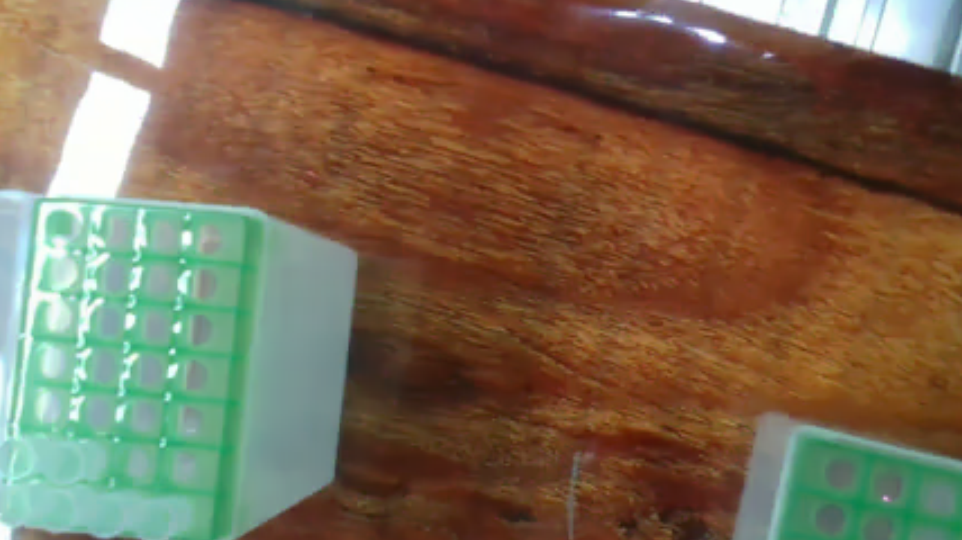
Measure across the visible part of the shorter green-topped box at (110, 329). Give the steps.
Real span ≈ 12.2 cm
Edges: (96, 535), (120, 200)
Span in pixels = √((120 − 96)² + (535 − 200)²) = 336 px
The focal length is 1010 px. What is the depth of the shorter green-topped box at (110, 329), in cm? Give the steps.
Distance from the camera = focal length × real span / span in pixels = 1010 × 12.2 / 336 = 36.7 cm
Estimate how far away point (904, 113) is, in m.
0.50
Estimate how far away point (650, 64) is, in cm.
50.9
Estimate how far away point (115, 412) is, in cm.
37.4
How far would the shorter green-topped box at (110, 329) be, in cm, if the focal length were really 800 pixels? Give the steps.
Distance from the camera = focal length × real span / span in pixels = 800 × 12.2 / 336 = 29.0 cm
